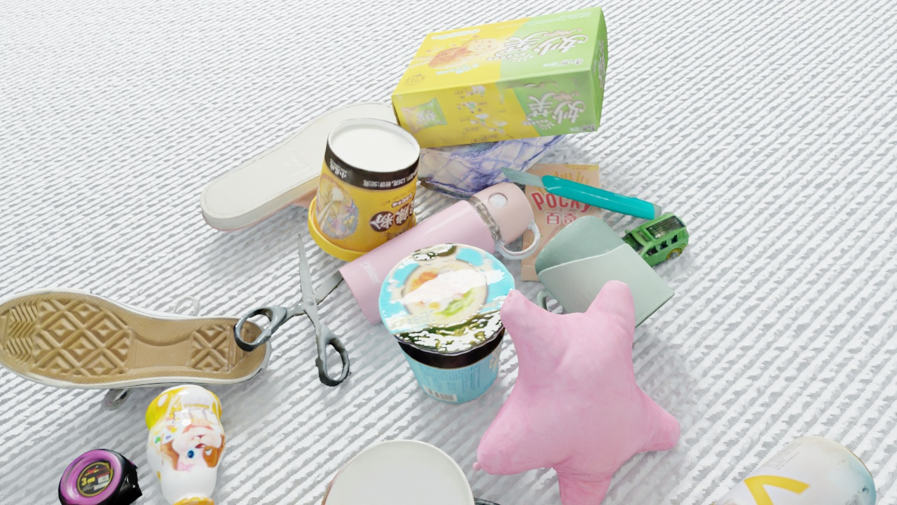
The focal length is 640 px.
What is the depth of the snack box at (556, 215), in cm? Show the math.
Edges: (543, 163), (537, 281)
Physical size across the view ≈ 12.9 cm
Size in the image = √((543 − 537)² + (281 − 163)²) = 118 px
Distance from the camera = focal length × physical size ÷ size in the image = 640 × 12.9 ÷ 118 = 70.0 cm
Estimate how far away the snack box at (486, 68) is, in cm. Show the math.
Edges: (392, 92), (606, 67)
Physical size across the view ≈ 23.3 cm
Size in the image = √((606 − 392)² + (92 − 67)²) = 215 px
Distance from the camera = focal length × physical size ÷ size in the image = 640 × 23.3 ÷ 215 = 69.4 cm
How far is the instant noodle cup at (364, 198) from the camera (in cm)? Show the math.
Edges: (354, 118), (354, 259)
Physical size across the view ≈ 14.8 cm
Size in the image = 259 − 118 = 141 px
Distance from the camera = focal length × physical size ÷ size in the image = 640 × 14.8 ÷ 141 = 67.2 cm
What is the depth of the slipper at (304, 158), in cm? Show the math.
Edges: (206, 222), (393, 110)
Physical size across the view ≈ 26.1 cm
Size in the image = √((393 − 206)² + (222 − 110)²) = 218 px
Distance from the camera = focal length × physical size ÷ size in the image = 640 × 26.1 ÷ 218 = 76.6 cm
